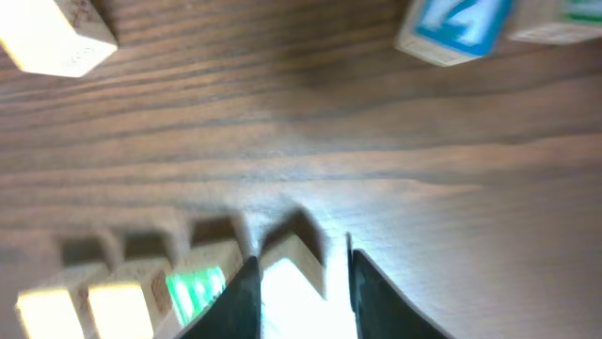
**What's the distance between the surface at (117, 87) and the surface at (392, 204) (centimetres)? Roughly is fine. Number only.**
16

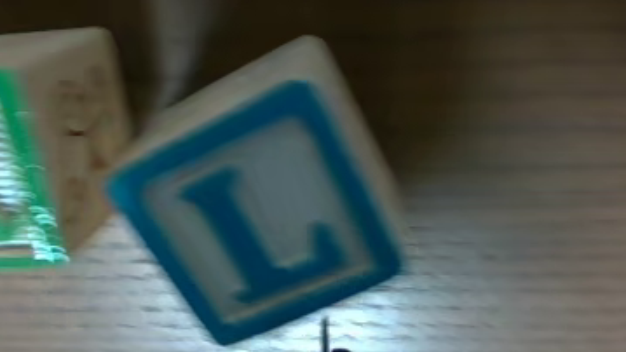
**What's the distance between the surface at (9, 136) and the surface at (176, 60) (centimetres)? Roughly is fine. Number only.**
3

